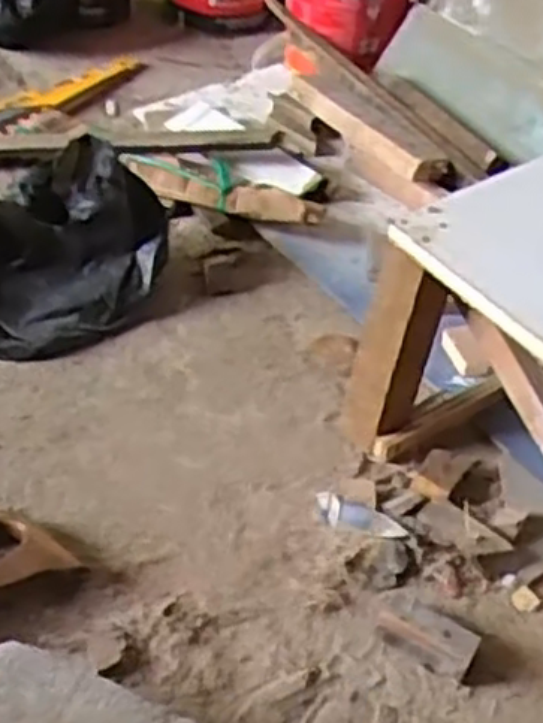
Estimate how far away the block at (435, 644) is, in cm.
70.3
